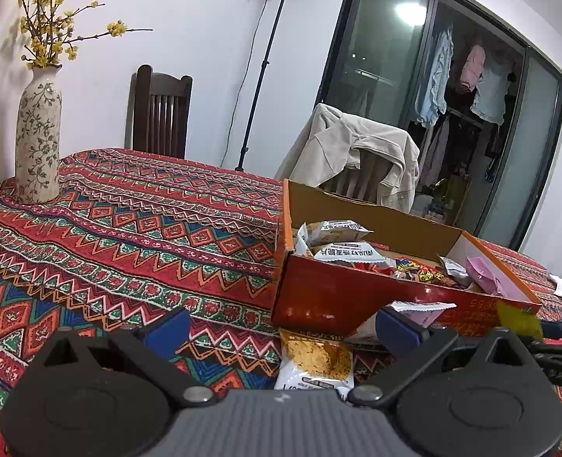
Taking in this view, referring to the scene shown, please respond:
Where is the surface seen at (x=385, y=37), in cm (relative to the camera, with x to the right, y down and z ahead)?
(75.7, -140.0, 170.0)

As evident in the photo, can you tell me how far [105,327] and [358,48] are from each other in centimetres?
218.1

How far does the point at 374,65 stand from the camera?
180.1cm

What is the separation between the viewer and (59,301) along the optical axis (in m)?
0.180

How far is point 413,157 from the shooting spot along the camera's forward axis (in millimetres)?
1150

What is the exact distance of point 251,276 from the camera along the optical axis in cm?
29.8

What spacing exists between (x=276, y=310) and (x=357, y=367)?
0.271 feet

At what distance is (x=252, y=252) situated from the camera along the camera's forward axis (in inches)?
13.65

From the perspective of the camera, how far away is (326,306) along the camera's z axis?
226 millimetres

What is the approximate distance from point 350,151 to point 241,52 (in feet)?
3.019

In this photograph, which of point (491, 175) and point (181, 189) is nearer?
point (181, 189)

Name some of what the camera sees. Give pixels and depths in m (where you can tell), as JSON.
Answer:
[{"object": "box", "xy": [324, 302], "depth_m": 0.225}, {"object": "table", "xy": [130, 243], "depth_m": 0.292}, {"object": "orange-and-white chip packet", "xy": [317, 361], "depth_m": 0.191}, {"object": "green bar", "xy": [517, 321]}]

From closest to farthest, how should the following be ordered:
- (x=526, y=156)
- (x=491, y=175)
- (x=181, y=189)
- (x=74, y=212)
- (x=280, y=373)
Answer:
(x=280, y=373) → (x=74, y=212) → (x=181, y=189) → (x=526, y=156) → (x=491, y=175)

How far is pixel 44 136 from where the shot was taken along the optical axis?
0.917 ft

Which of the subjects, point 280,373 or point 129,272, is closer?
point 280,373

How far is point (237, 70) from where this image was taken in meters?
1.498

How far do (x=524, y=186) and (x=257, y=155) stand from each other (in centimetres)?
244.7

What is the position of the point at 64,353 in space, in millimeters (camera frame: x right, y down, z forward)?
(-72, 40, 70)
